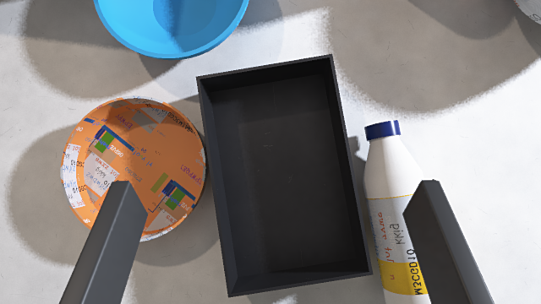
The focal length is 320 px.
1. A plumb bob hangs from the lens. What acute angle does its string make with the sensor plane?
~85 deg
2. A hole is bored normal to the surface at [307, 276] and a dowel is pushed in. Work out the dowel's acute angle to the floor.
~0 deg
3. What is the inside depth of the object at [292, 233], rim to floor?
~4 centimetres
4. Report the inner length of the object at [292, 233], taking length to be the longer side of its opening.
~18 centimetres
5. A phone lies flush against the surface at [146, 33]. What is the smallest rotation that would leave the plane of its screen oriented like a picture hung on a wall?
~53 deg
